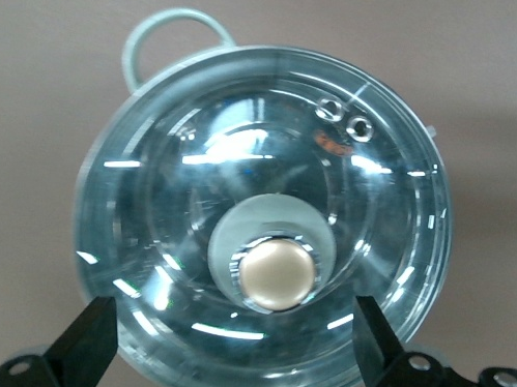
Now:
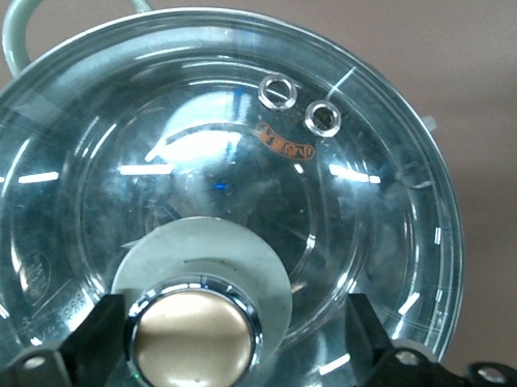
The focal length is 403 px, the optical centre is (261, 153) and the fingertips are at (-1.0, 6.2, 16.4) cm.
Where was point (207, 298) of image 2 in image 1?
[285, 245]
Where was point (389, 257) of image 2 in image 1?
[394, 234]
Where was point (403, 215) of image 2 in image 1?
[408, 203]
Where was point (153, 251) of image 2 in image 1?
[243, 216]
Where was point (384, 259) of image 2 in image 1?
[390, 236]
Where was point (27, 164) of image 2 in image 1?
[131, 154]
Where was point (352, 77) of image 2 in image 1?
[380, 96]
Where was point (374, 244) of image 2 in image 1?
[383, 224]
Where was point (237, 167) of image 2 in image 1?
[279, 157]
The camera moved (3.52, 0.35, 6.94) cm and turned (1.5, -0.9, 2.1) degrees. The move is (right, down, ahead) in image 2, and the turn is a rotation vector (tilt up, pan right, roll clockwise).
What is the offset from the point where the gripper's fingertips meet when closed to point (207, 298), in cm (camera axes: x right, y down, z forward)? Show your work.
In image 1: (285, 245)
Lens distortion: small
Without the rotation = (285, 245) rotated by (-1.5, 0.9, -2.1) degrees = (295, 255)
Disparity in x = 295 - 207 = 88 px
Pixels from centre = 295 - 261 = 34 px
Depth = (focal length × move right - pixels from centre × move ahead) / disparity = (403 × 3.52 - 34 × 6.94) / 88 = (1418.56 - 235.96) / 88 = 1182.6 / 88 = 13.4 cm
Right of the camera = (x - centre x) × depth / focal length = (207 - 261) × 13.4 / 403 = -1.8 cm
Down from the camera = (y - centre y) × depth / focal length = (298 - 153) × 13.4 / 403 = 4.8 cm
Offset = (right, down, depth) - fingertips = (-1.8, 4.8, 13.4) - (-1.0, 6.2, 16.4) = (-0.8, -1.4, -3.0) cm
Between the fingers? maybe
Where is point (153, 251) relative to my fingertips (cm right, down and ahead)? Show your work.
In image 1: (243, 216)
Lens distortion: small
Without the rotation = (243, 216) rotated by (-1.5, 0.9, -2.1) degrees = (252, 227)
Disparity in x = 252 - 153 = 99 px
Pixels from centre = 252 - 261 = -9 px
Depth = (focal length × move right - pixels from centre × move ahead) / disparity = (403 × 3.52 - (-9) × 6.94) / 99 = (1418.56 - (-62.46)) / 99 = 1481.02 / 99 = 15.0 cm
Right of the camera = (x - centre x) × depth / focal length = (153 - 261) × 15.0 / 403 = -4.0 cm
Down from the camera = (y - centre y) × depth / focal length = (251 - 153) × 15.0 / 403 = 3.6 cm
Offset = (right, down, depth) - fingertips = (-4.0, 3.6, 15.0) - (-1.0, 6.2, 16.4) = (-3.0, -2.6, -1.4) cm
Between the fingers? no
